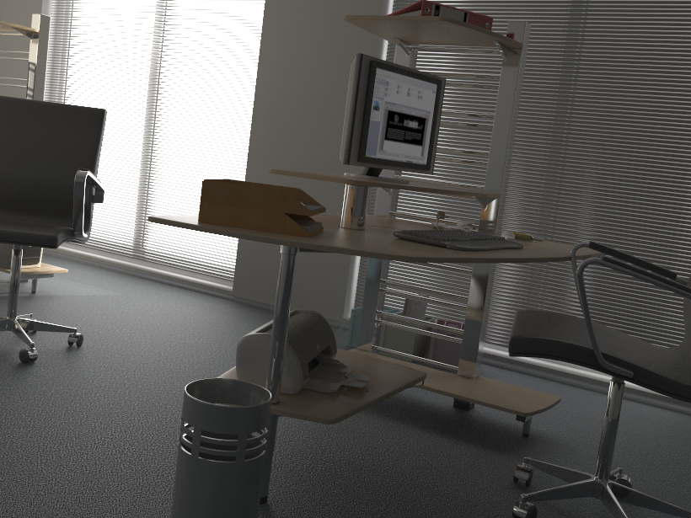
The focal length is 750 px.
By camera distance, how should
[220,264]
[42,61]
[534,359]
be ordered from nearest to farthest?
[534,359], [42,61], [220,264]

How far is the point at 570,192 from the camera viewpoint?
12.3 ft

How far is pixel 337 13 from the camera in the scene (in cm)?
423

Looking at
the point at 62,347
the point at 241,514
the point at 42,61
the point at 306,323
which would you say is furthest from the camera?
the point at 42,61

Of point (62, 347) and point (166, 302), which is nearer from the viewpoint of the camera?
point (62, 347)

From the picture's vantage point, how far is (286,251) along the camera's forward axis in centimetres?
194

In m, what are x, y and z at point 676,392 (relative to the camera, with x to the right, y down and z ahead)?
(0.83, 0.33, 1.91)

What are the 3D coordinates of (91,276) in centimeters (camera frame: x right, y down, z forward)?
(-166, 12, 484)

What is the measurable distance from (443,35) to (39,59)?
8.43 ft

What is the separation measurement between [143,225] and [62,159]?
187cm

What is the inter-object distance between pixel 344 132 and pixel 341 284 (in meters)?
1.84

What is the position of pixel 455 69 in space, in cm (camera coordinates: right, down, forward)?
(59, -101, 399)

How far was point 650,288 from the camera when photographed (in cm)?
359

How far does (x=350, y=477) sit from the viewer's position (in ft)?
7.48

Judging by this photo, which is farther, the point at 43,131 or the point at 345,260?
the point at 345,260

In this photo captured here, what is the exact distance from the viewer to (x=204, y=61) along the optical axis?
493cm

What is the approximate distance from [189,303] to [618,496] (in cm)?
283

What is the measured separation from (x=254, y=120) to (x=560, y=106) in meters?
1.81

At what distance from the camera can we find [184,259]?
4948 mm

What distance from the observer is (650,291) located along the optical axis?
359 cm

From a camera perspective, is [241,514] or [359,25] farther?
[359,25]

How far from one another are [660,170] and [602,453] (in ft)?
5.96

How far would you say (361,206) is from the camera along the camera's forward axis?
2373 millimetres
